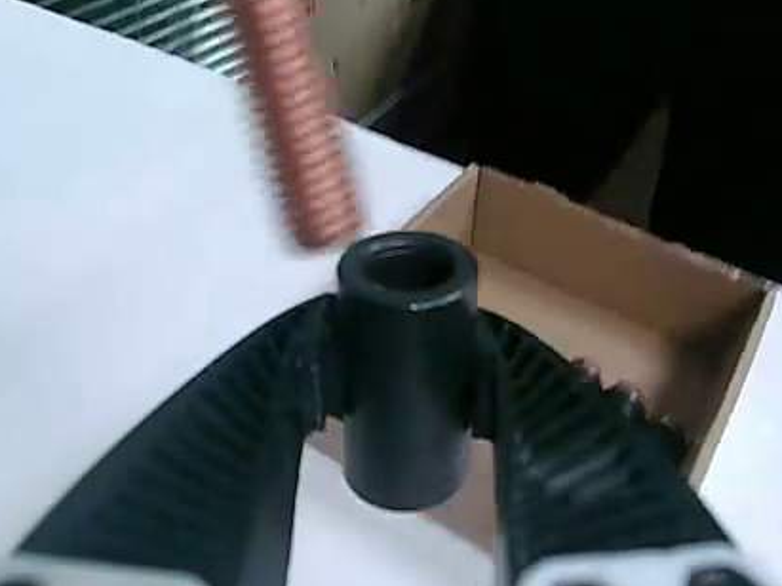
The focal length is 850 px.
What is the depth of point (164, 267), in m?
0.411
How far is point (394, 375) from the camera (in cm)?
12.5
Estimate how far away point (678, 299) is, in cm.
40.1
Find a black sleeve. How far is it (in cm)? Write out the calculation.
Location: (408, 392)
Edges: (410, 233), (410, 510)
Size in pixels = 510 - 233 = 277 px
Real size ≈ 4.4 cm
Distance = focal length × real size / size in pixels = 850 × 4.4 / 277 = 13.5 cm
